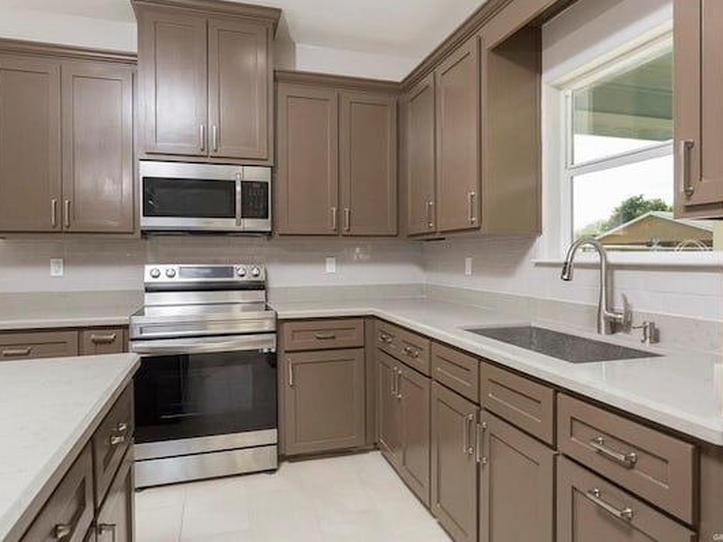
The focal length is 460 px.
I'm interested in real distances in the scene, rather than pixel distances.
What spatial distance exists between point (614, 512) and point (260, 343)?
1964mm

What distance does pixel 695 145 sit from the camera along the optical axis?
1.16 m

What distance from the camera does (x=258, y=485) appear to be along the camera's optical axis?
8.44 ft

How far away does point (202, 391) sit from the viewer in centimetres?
259

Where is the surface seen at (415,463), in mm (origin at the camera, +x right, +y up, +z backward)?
(274, -972, -2352)

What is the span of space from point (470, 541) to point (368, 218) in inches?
79.3

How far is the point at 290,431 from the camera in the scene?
2.79 metres

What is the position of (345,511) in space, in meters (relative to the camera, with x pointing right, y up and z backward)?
(-0.08, -1.18, -2.29)

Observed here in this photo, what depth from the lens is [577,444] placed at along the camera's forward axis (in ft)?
4.17

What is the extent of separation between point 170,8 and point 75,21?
2.65ft

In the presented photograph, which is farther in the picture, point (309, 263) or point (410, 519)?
point (309, 263)

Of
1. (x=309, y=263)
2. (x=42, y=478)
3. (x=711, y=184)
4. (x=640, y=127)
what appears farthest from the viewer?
(x=309, y=263)

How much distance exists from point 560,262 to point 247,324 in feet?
5.58

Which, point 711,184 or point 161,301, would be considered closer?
point 711,184

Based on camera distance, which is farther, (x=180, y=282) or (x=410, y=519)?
(x=180, y=282)

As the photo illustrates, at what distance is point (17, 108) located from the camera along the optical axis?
2.57 m

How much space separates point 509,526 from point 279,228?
209 centimetres

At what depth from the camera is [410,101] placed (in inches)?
122

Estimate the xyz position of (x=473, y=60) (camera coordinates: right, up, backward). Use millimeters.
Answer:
(570, 1077, -2362)

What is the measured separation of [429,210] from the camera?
2.87 m

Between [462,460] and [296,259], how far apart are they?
6.33ft

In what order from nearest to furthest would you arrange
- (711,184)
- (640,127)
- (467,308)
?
1. (711,184)
2. (640,127)
3. (467,308)

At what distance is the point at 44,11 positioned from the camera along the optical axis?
2.86 metres
